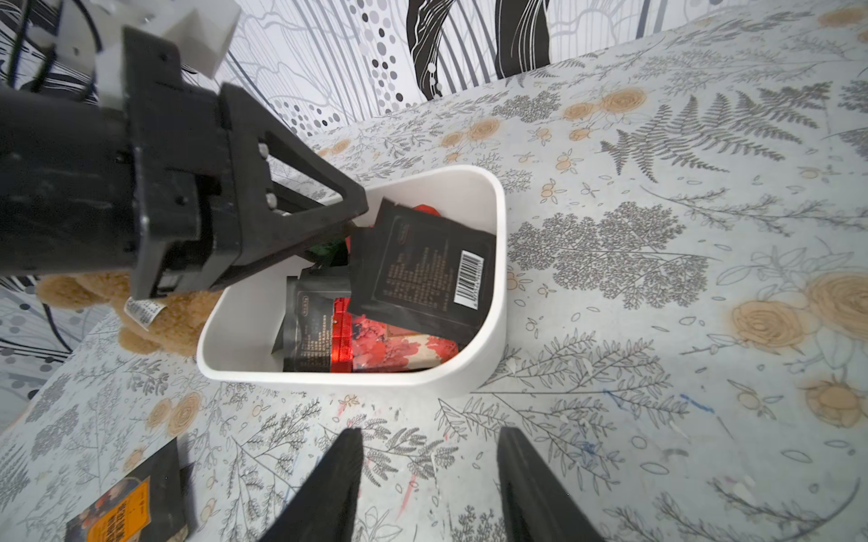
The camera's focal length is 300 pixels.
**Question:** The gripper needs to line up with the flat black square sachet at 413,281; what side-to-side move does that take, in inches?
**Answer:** My estimate is 0.5 inches left.

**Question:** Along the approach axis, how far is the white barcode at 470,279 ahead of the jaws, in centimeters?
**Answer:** 11.0 centimeters along the approach axis.

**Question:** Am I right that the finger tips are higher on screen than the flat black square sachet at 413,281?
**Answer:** No.

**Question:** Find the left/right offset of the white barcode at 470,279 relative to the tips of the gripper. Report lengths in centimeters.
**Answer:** That's 2.4 centimeters right.

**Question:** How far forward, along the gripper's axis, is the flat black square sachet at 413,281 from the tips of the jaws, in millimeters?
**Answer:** 107 millimeters forward.

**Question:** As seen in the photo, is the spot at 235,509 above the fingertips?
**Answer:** No.

